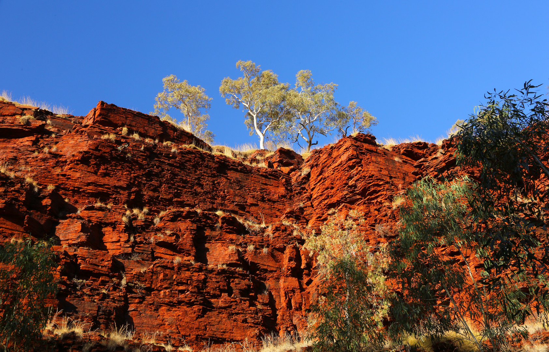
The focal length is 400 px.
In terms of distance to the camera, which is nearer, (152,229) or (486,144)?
(486,144)

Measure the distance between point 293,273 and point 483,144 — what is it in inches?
514

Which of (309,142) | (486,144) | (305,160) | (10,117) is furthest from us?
(309,142)

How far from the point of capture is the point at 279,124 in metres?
43.8

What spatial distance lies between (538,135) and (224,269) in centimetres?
1390

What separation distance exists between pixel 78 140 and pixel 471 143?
68.0ft

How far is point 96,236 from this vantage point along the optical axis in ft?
60.3

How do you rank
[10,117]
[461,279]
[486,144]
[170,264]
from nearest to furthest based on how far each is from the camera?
[486,144], [461,279], [170,264], [10,117]

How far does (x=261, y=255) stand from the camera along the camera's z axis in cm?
2139

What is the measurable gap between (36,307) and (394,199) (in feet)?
57.2

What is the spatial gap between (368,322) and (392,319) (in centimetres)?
318

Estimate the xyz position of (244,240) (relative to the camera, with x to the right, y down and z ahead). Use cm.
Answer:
(-165, 354, 2194)

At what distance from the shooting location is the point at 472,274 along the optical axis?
16438 mm

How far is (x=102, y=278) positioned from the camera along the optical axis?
1645 centimetres

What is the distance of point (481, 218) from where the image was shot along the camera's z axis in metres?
12.1

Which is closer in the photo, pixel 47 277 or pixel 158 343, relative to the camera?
pixel 47 277

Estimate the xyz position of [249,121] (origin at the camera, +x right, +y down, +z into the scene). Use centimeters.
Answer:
(-284, -618, 4509)

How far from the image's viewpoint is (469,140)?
35.3ft

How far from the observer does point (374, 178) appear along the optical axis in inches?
923

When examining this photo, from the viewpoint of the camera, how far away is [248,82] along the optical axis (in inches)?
1775

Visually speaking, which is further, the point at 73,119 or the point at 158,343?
the point at 73,119

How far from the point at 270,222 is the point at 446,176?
1436cm

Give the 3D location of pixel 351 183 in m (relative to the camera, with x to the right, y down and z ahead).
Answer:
(4.65, 0.48, 24.08)
